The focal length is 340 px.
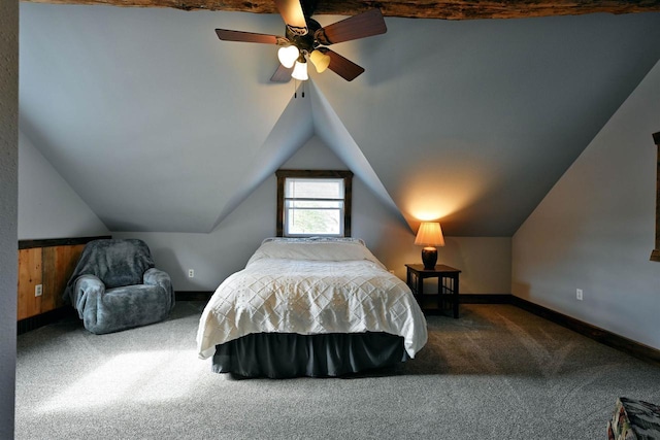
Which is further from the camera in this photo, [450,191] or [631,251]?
[450,191]

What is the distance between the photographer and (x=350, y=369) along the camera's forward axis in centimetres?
241

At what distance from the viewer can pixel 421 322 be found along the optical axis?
96.7 inches

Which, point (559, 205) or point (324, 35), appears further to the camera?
point (559, 205)

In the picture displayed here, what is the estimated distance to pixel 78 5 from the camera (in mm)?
2398

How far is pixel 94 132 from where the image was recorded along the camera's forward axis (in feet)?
10.4

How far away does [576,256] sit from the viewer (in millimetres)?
3520

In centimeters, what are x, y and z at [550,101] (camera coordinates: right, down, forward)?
(196, -106, 298)

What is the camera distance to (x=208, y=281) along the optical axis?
453cm

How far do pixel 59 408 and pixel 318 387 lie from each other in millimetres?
1511

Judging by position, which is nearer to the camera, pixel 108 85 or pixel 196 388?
pixel 196 388

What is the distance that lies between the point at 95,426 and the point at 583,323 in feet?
13.5

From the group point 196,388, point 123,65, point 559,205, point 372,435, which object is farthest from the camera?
point 559,205

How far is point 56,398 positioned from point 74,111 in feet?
7.73

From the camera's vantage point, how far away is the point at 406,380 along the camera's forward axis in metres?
2.33

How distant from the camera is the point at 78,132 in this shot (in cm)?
317

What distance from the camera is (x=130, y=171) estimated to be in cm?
359

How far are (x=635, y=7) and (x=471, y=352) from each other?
2734 millimetres

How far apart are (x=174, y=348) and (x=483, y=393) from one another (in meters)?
2.40

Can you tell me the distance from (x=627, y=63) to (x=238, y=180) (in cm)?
367

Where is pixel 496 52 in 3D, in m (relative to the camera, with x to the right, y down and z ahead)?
(1.33, -1.34, 2.68)

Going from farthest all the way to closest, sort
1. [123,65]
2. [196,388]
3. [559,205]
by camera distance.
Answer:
[559,205], [123,65], [196,388]

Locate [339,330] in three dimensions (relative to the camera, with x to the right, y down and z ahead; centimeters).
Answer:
(7, 78, 237)
